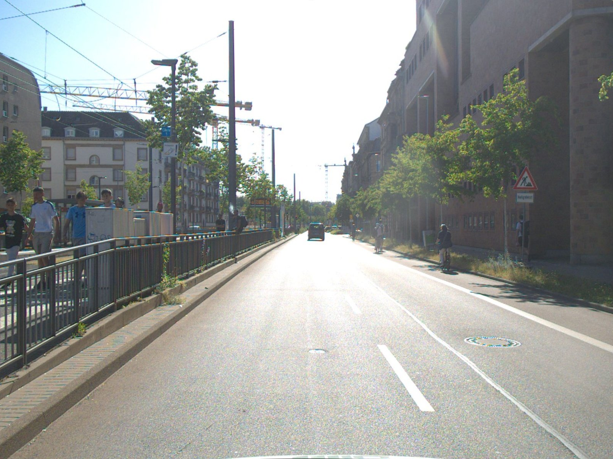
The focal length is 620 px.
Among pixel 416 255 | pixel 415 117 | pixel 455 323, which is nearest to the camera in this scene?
pixel 455 323

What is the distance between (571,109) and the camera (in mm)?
22445

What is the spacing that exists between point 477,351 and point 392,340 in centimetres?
123

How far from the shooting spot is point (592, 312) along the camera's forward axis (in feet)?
39.0

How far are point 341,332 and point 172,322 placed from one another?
8.33 ft

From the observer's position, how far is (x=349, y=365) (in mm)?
7077

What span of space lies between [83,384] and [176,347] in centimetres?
234

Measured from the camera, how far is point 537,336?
9263 millimetres

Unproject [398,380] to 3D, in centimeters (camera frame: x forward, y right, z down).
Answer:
(643, 95, 149)

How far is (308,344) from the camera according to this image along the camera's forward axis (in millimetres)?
8246

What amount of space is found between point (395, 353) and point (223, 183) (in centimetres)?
2238

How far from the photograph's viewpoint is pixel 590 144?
2183 centimetres

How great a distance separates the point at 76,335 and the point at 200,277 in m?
7.92

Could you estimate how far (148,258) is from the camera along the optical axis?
10.4m

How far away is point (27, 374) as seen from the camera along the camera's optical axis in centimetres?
554

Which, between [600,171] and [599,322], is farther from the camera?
[600,171]

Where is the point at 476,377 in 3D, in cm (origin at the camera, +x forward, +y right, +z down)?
(668, 183, 152)

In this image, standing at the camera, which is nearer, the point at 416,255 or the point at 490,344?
the point at 490,344

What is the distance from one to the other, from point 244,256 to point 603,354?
19.4 metres

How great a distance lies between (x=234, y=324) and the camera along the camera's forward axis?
9774 mm

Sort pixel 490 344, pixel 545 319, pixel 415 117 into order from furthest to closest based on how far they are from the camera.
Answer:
pixel 415 117
pixel 545 319
pixel 490 344

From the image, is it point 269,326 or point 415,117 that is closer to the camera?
point 269,326

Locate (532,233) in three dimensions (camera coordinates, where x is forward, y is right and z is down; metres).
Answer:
(24.14, 8.83, 0.17)
